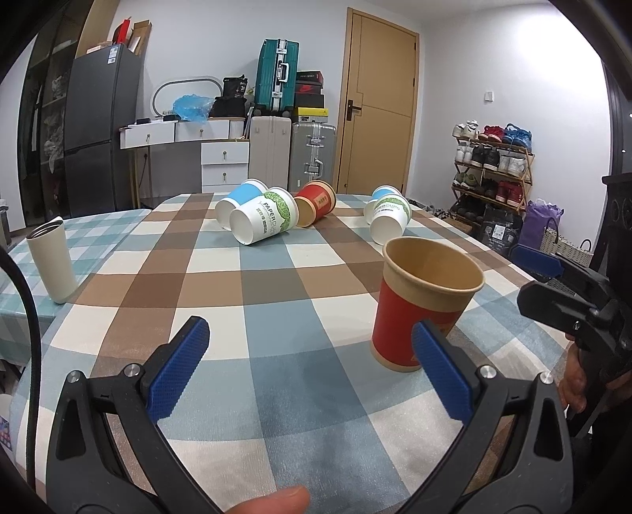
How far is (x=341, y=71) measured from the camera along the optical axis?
2.121 m

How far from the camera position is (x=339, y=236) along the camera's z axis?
0.408 meters

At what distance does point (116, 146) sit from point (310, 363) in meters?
2.521

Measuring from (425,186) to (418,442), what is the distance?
2.866 metres

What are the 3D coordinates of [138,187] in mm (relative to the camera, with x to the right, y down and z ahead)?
(-1837, -662, 2009)

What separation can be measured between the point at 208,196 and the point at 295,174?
51.16 inches

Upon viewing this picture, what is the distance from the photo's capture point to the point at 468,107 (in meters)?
1.775

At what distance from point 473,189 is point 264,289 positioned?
78.28 inches

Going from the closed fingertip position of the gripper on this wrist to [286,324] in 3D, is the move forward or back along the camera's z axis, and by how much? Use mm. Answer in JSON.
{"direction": "forward", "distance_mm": 83}

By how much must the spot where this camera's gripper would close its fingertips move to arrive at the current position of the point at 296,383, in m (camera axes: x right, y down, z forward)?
(-0.011, 0.061, 0.024)

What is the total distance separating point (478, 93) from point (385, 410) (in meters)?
2.755

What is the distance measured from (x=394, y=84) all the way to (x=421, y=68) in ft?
2.035

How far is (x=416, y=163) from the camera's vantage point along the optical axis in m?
2.665

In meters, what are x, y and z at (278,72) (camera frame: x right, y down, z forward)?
(-0.269, -1.423, 1.543)

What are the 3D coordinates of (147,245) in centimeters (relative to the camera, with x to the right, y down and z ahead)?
(-28.3, -0.8, 34.7)

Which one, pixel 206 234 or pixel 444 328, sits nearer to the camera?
pixel 444 328

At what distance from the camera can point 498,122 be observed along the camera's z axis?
57.41 inches

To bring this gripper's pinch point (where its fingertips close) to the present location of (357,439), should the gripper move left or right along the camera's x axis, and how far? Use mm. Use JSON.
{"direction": "right", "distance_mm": 29}

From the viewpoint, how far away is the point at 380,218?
0.370 m

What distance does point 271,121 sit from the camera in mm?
1656

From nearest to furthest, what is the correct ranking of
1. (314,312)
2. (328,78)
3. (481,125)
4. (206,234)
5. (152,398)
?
(152,398) < (314,312) < (206,234) < (481,125) < (328,78)

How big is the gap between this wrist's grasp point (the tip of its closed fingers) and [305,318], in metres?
0.098

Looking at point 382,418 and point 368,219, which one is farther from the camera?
point 368,219

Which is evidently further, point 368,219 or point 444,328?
point 368,219

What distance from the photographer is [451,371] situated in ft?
0.231

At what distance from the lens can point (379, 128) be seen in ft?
8.054

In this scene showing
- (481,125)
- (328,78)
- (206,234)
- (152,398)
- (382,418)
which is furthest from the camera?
(328,78)
